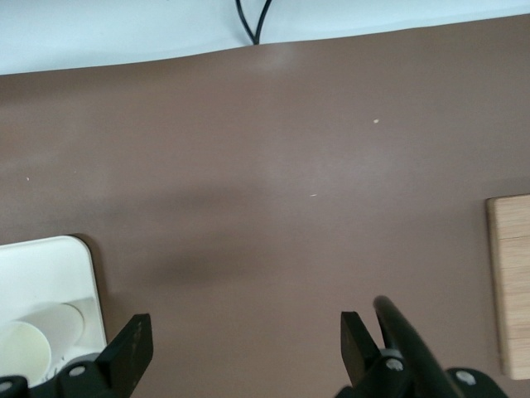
the cup at (21, 349) left-right relation to gripper ... left
approach-axis distance from the gripper tips to the cup at (21, 349) (cm) ... 19
Cam view up-or-down from the tool axis for the cup at (21, 349) ... down
